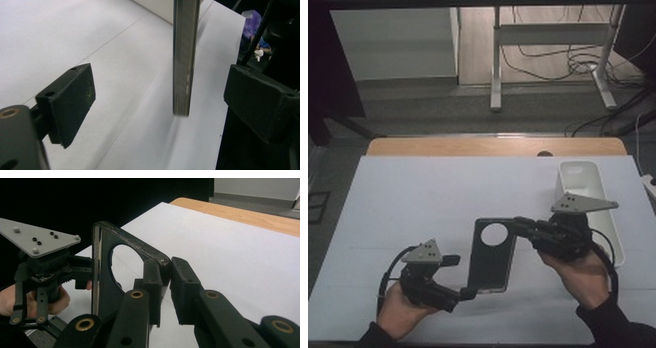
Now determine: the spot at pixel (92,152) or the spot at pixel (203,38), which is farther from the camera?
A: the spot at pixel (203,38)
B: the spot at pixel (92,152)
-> A
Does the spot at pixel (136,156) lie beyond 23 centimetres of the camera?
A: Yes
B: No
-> B
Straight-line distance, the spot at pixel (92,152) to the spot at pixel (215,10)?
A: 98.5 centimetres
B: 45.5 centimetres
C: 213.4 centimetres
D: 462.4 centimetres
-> B
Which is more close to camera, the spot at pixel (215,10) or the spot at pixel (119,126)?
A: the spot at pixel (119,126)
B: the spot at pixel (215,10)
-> A
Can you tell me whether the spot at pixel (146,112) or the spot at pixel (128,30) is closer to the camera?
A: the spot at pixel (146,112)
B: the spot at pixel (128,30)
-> A
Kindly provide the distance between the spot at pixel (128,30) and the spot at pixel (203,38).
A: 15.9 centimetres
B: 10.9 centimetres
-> A
